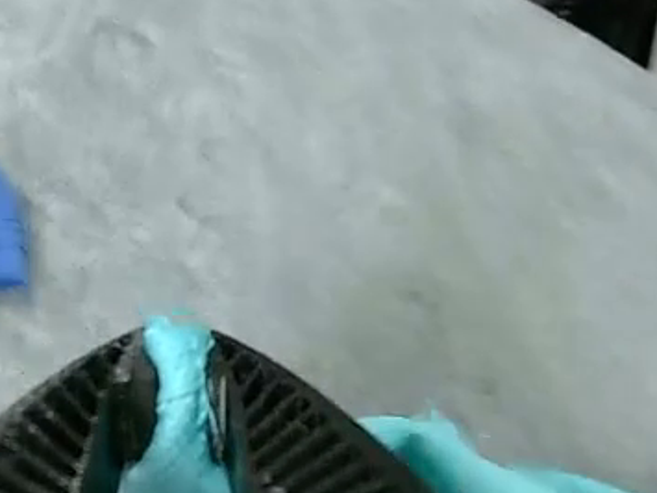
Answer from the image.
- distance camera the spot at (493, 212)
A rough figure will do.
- About 34 centimeters.
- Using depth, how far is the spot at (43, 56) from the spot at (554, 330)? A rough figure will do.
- About 21 centimeters.
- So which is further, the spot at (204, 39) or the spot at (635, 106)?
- The spot at (635, 106).
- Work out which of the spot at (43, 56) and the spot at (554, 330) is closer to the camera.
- The spot at (43, 56).
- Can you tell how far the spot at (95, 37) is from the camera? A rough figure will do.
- About 30 centimeters.
